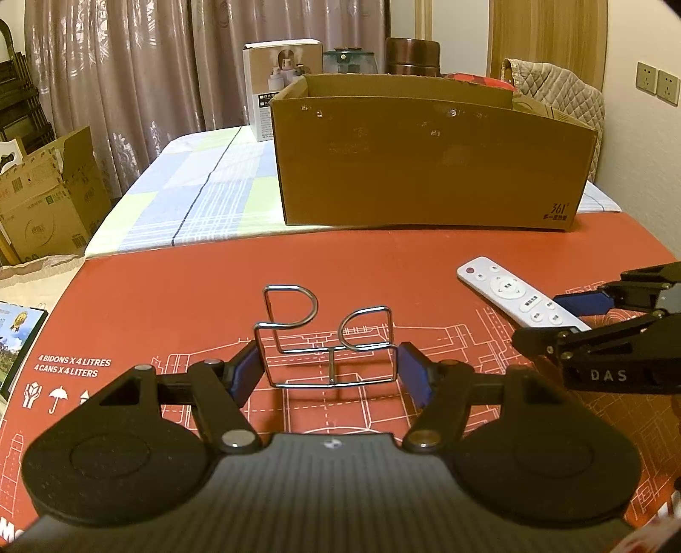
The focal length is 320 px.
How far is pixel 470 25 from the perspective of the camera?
59.5 cm

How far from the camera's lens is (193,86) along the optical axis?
1169 mm

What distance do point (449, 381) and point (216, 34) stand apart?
1.508 metres

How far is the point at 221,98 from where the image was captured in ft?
3.990

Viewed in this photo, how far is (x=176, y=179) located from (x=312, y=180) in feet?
0.893

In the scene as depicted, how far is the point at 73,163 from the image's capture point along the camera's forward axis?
0.733 meters

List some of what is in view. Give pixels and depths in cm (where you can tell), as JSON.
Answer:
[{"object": "checked tablecloth", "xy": [192, 200], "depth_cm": 37.6}, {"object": "bent chrome wire rack", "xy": [332, 350]}, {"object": "white carton", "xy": [281, 81]}, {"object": "red mat", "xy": [341, 264], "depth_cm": 27.3}, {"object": "remote", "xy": [511, 294], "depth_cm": 21.2}, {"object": "big open cardboard box", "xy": [426, 170], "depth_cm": 26.9}]

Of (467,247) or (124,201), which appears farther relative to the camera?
(124,201)

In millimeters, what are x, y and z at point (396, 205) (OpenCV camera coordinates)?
(62, -62, 297)

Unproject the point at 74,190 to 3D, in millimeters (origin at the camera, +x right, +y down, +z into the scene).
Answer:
(-839, -259, 757)

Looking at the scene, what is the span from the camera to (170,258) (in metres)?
0.288

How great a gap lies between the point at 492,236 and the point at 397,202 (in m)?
0.109

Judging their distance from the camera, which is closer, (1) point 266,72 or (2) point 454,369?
(2) point 454,369

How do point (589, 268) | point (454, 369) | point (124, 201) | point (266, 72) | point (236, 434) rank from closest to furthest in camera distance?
point (236, 434) → point (454, 369) → point (589, 268) → point (124, 201) → point (266, 72)

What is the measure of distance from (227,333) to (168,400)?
130 millimetres

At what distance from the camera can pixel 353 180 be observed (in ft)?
0.919

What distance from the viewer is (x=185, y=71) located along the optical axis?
1.116 m

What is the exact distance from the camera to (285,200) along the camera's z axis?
0.298 meters
